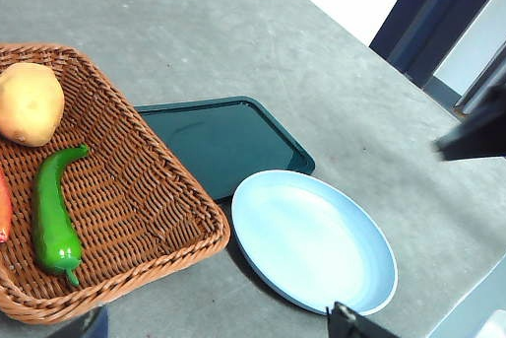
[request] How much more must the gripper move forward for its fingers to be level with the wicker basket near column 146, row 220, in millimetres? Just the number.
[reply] 286
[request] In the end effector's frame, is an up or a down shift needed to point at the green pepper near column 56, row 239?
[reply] down
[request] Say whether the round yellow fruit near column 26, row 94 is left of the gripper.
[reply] yes
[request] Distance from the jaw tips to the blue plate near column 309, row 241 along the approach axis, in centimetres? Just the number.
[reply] 36.3
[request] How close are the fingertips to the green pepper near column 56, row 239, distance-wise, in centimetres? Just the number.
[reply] 24.5
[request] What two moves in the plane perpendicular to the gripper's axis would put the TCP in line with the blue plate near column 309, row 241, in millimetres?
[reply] right 103 and down 123
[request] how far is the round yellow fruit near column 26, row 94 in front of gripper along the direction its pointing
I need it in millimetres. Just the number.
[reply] 297
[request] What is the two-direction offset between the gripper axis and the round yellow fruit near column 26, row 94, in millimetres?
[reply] left 171 and up 44
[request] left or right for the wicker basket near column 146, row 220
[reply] left
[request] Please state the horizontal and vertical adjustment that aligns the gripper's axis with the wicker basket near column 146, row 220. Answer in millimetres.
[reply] left 70 and down 70
